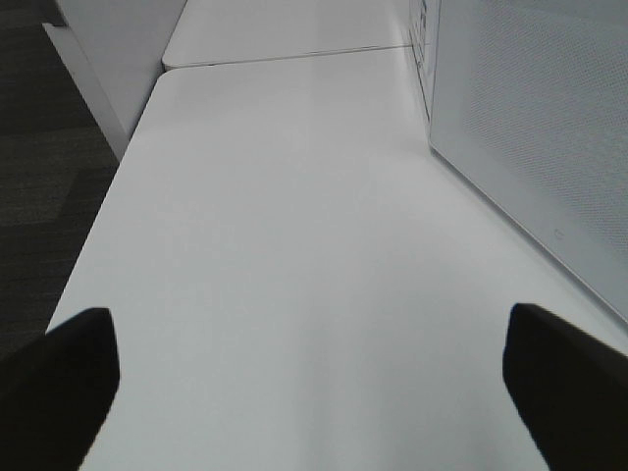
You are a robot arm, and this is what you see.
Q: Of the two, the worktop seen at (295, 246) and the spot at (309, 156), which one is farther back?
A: spot at (309, 156)
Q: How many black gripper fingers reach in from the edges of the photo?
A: Two
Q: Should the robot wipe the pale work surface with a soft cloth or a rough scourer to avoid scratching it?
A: Cloth
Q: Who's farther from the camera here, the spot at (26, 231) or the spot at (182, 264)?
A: spot at (26, 231)
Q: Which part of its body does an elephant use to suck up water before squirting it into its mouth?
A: An elephant uses its trunk to suck up water.
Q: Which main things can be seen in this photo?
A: White tabletop, grey panel, dark floor, black gripper fingers
